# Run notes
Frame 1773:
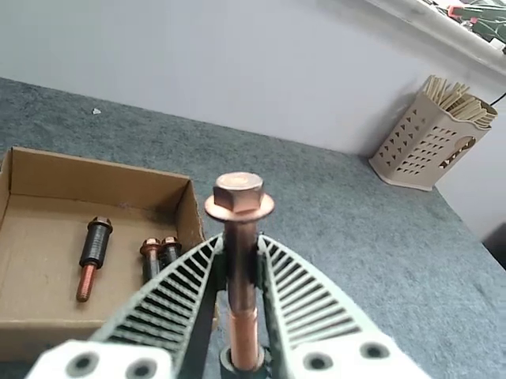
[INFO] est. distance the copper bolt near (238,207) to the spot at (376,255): 0.418 m.
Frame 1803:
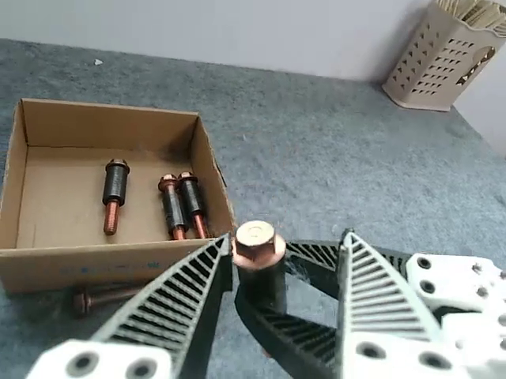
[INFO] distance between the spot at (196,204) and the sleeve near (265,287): 0.197 m.
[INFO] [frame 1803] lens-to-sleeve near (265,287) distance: 0.131 m.
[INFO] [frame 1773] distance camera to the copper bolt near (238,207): 0.112 m.
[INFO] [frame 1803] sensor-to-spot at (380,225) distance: 0.409 m.
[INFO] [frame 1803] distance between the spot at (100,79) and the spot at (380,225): 0.367 m.
